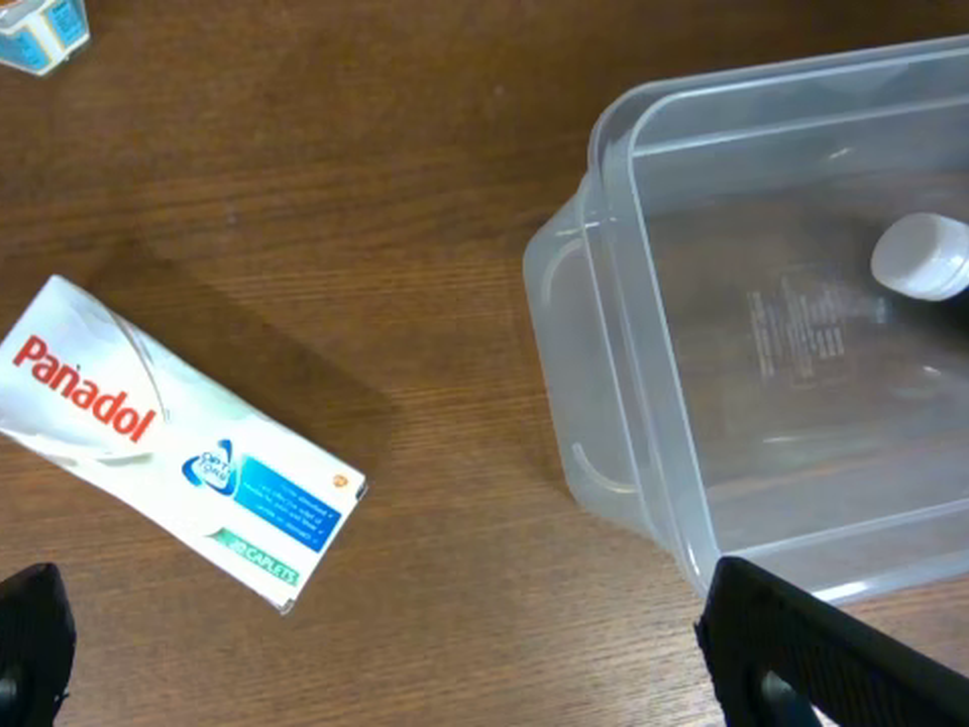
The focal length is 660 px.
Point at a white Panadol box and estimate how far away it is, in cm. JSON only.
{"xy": [79, 390], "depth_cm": 20.1}
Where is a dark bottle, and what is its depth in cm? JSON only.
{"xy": [967, 271], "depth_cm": 24.0}
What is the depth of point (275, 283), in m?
0.242
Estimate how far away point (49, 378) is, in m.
0.201
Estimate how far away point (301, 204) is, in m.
0.246
